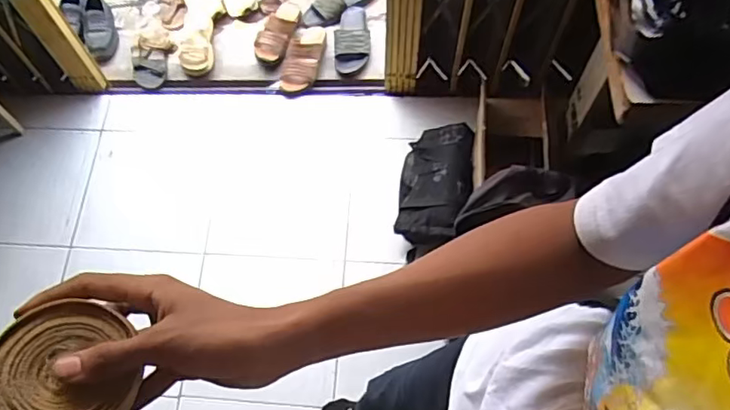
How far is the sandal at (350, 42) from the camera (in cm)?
173.9
